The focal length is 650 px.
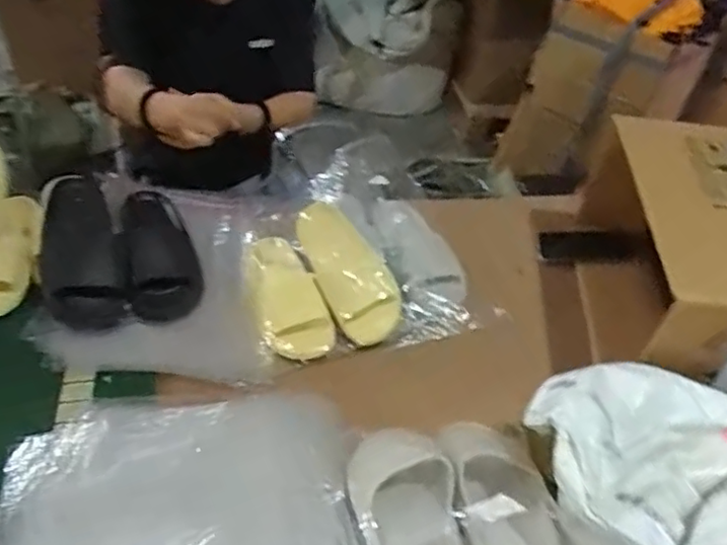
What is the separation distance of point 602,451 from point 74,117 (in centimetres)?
196.5

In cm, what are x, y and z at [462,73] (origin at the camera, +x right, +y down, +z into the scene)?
(36.2, -72.6, 235.8)

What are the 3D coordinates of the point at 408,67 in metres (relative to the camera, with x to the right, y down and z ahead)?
(0.160, -0.735, 2.317)

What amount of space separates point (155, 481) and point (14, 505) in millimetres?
145

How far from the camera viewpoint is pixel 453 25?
7.916 feet

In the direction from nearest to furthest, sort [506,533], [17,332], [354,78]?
1. [506,533]
2. [17,332]
3. [354,78]

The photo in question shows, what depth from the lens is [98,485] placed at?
718 mm

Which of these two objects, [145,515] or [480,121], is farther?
[480,121]

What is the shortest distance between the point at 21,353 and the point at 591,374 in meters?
0.694

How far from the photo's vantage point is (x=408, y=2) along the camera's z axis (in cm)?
229.7

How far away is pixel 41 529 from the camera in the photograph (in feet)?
2.237

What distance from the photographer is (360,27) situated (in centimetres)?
235.6

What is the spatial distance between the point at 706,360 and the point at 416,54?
6.551 feet

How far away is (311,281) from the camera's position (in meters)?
0.927

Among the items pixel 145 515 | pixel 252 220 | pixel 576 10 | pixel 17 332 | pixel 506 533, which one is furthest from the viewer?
pixel 576 10

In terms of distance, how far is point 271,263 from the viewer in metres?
1.012

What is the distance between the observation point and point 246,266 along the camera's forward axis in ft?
3.359

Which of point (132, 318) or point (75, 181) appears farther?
point (75, 181)

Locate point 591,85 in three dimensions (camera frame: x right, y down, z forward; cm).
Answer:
(60.0, -49.2, 170.0)

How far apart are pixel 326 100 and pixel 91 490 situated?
1897 mm

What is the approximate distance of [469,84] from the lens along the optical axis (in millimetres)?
2328

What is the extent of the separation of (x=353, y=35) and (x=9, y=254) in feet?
5.618

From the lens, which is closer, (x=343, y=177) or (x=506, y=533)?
(x=506, y=533)
